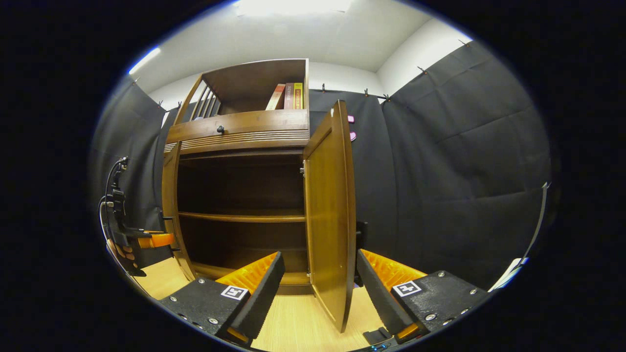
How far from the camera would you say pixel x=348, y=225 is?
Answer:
Around 0.181 metres.
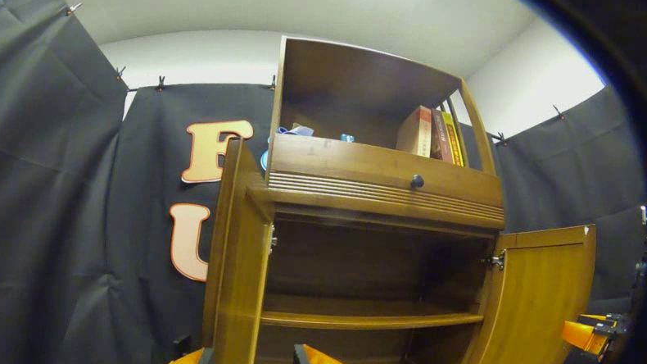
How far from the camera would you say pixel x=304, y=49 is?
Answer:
Around 0.754 metres.
